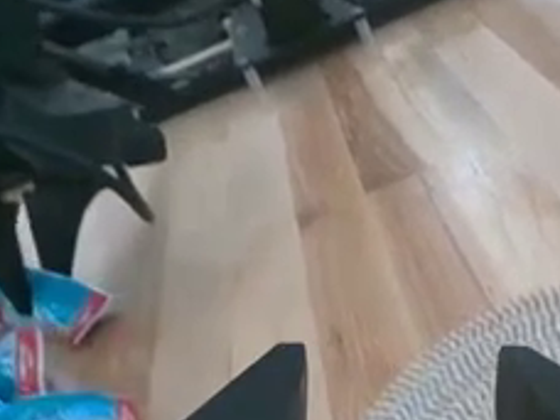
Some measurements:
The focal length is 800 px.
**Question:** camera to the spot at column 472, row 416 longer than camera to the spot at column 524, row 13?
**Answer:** No.

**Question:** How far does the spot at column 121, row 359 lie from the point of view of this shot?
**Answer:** About 419mm.

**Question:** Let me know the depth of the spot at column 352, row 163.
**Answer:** About 504mm.

